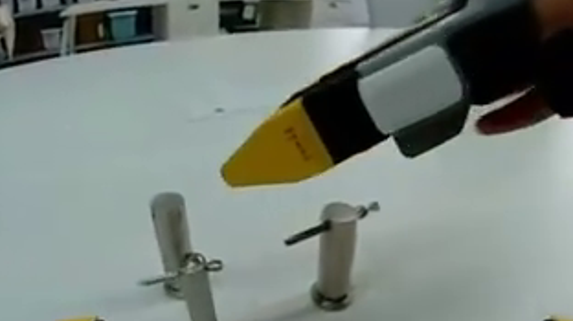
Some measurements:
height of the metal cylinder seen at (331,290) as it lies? I'd say 0.065 metres.
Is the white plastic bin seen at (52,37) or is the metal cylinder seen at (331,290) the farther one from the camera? The white plastic bin is the farther one.
